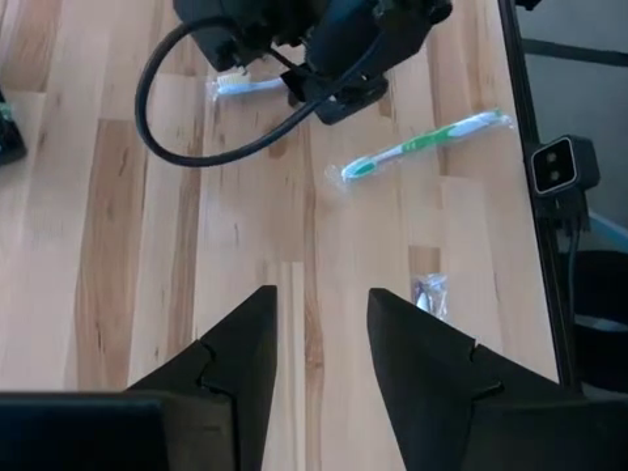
spatial distance the surface at [382, 344] to the surface at [589, 42] - 2196mm
depth of the surface at [382, 344] - 94mm
depth excess of the surface at [34, 318] over the surface at [75, 425] - 259mm
3D dist the surface at [619, 166] to the surface at [75, 425] - 2011mm
the surface at [390, 45] z-depth - 219mm
distance from camera to the surface at [619, 166] - 1654mm
